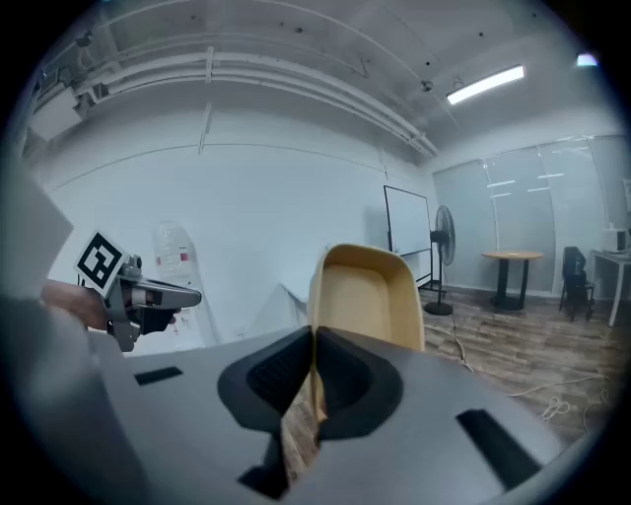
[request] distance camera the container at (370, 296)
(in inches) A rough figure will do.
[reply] Approx. 6 in
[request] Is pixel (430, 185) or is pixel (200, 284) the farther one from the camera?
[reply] Pixel (430, 185)
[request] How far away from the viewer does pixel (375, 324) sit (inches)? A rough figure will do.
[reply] Approx. 6 in
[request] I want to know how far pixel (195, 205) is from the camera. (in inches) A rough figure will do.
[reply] Approx. 42 in
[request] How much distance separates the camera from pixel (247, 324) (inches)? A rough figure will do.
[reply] Approx. 49 in
